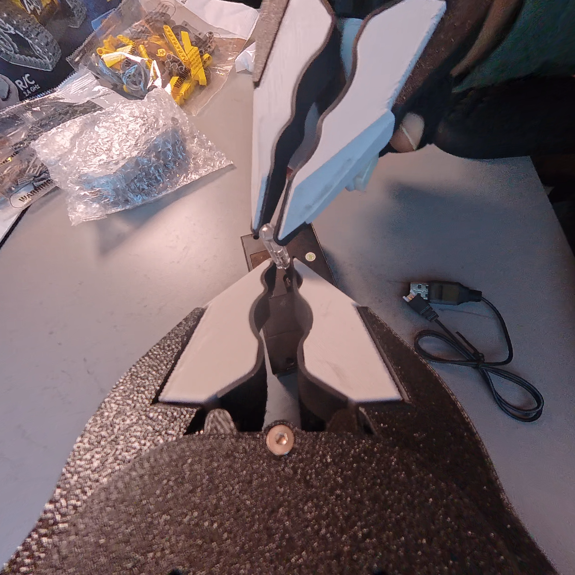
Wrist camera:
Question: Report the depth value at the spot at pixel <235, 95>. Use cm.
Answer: The depth is 31.1 cm.

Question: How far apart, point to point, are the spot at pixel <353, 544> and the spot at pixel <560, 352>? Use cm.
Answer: 20.7 cm or so.

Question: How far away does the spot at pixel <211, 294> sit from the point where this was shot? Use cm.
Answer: It's roughly 19.3 cm from the lens.

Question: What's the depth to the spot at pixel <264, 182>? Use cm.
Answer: About 10.6 cm from the camera.

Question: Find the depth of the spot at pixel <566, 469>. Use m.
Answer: 0.133 m, roughly.

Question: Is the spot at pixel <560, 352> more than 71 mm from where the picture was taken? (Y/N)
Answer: Y

